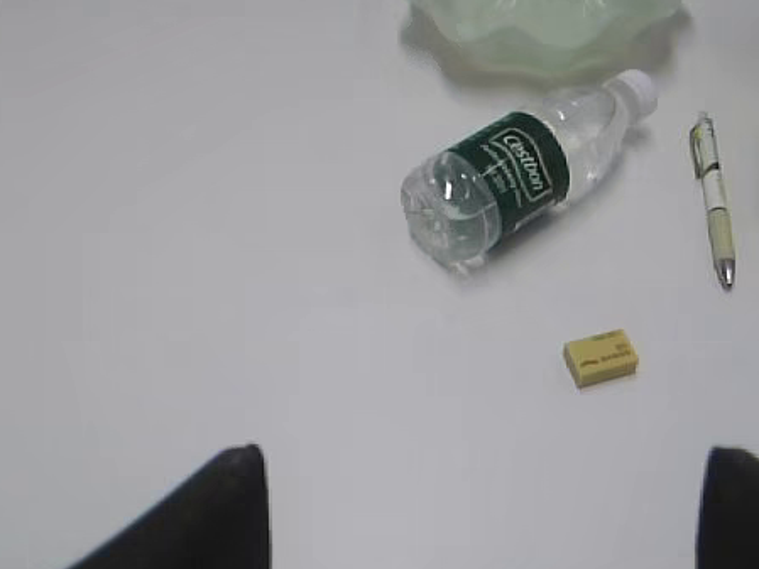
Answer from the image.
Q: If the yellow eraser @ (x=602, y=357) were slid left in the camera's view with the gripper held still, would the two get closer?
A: yes
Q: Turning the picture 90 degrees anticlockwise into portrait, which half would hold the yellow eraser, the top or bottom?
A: top
